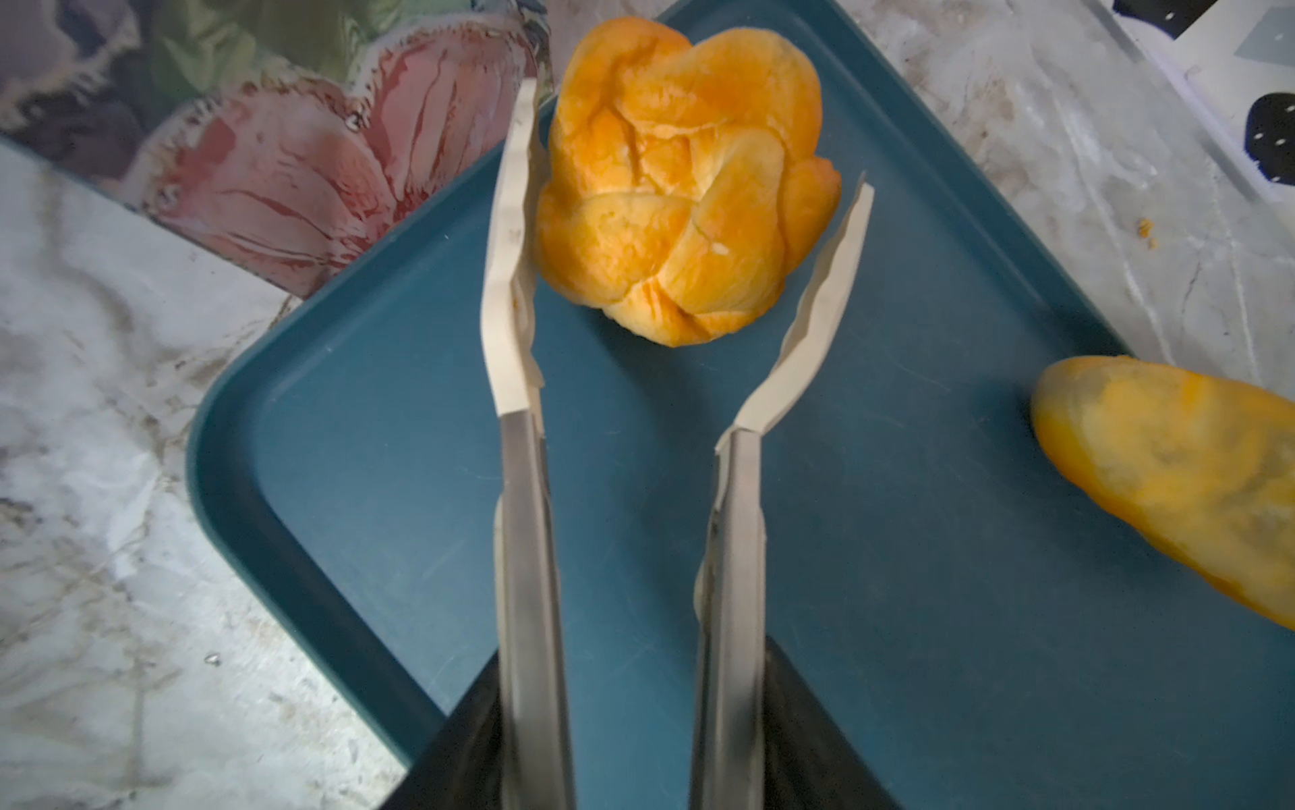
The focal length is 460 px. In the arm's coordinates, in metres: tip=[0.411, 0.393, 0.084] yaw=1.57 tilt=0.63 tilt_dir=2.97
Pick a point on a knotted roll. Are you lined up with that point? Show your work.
Knotted roll: pixel (680, 183)
Spot straight below the gripper: (611, 594)
Error right in the picture ≈ 0.014 m
Error up in the picture ≈ 0.106 m
Picture right, in the arm's axes = (cos(yaw), sin(yaw)) = (cos(1.57), sin(1.57)) = (0.001, 1.000)
Picture up, in the arm's axes = (-sin(yaw), cos(yaw)) = (-1.000, 0.001)
Move = error right × picture right + error up × picture up = 0.014 × (0.001, 1.000) + 0.106 × (-1.000, 0.001) = (-0.106, 0.014) m
Goal = tip + move = (0.411, 0.393) + (-0.106, 0.014) = (0.305, 0.407) m
Length of the move = √((-0.106)² + 0.014²) = 0.107 m
Lined up (within 0.02 m)? 0.107 ≥ 0.02, so no
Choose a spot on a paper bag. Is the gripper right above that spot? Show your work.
Paper bag: pixel (280, 160)
Spot straight below the gripper: (611, 594)
Error right in the picture ≈ -0.077 m
Error up in the picture ≈ 0.100 m
Picture right, in the arm's axes = (cos(yaw), sin(yaw)) = (cos(1.57), sin(1.57)) = (0.001, 1.000)
Picture up, in the arm's axes = (-sin(yaw), cos(yaw)) = (-1.000, 0.001)
Move = error right × picture right + error up × picture up = -0.077 × (0.001, 1.000) + 0.100 × (-1.000, 0.001) = (-0.100, -0.077) m
Goal = tip + move = (0.411, 0.393) + (-0.100, -0.077) = (0.311, 0.316) m
Length of the move = √((-0.100)² + (-0.077)²) = 0.126 m
Lined up (within 0.02 m)? 0.126 ≥ 0.02, so no
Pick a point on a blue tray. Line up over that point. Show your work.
Blue tray: pixel (875, 561)
Spot straight below the gripper: (611, 594)
Error right in the picture ≈ 0.094 m
Error up in the picture ≈ 0.008 m
Picture right, in the arm's axes = (cos(yaw), sin(yaw)) = (cos(1.57), sin(1.57)) = (0.001, 1.000)
Picture up, in the arm's axes = (-sin(yaw), cos(yaw)) = (-1.000, 0.001)
Move = error right × picture right + error up × picture up = 0.094 × (0.001, 1.000) + 0.008 × (-1.000, 0.001) = (-0.008, 0.094) m
Goal = tip + move = (0.411, 0.393) + (-0.008, 0.094) = (0.403, 0.487) m
Length of the move = √((-0.008)² + 0.094²) = 0.094 m
Lined up to begin with (within 0.02 m)? 0.094 ≥ 0.02, so no
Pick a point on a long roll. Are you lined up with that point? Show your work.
Long roll: pixel (1177, 476)
Spot straight below the gripper: (611, 594)
Error right in the picture ≈ 0.179 m
Error up in the picture ≈ 0.035 m
Picture right, in the arm's axes = (cos(yaw), sin(yaw)) = (cos(1.57), sin(1.57)) = (0.001, 1.000)
Picture up, in the arm's axes = (-sin(yaw), cos(yaw)) = (-1.000, 0.001)
Move = error right × picture right + error up × picture up = 0.179 × (0.001, 1.000) + 0.035 × (-1.000, 0.001) = (-0.035, 0.179) m
Goal = tip + move = (0.411, 0.393) + (-0.035, 0.179) = (0.376, 0.572) m
Length of the move = √((-0.035)² + 0.179²) = 0.182 m
Lined up (within 0.02 m)? 0.182 ≥ 0.02, so no
